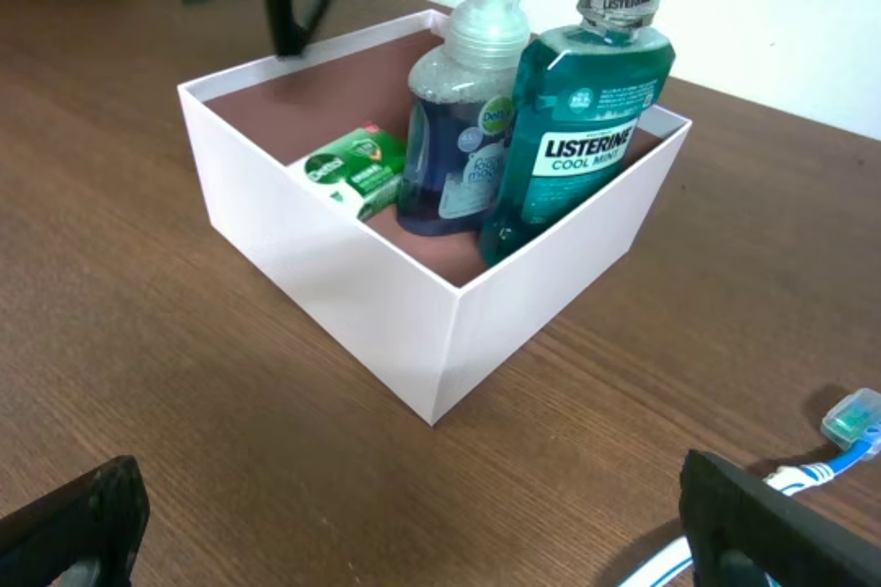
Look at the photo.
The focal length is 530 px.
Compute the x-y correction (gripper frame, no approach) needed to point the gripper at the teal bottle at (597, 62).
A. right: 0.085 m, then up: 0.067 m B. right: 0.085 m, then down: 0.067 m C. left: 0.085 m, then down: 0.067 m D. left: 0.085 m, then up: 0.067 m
A
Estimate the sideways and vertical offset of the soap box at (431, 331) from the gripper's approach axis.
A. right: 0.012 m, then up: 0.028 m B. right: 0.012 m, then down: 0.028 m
B
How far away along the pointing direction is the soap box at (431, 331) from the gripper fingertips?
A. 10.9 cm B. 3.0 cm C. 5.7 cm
A
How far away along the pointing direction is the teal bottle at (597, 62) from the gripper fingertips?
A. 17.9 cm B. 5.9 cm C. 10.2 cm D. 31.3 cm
A
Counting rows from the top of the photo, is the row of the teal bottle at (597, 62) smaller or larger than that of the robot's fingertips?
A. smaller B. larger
A
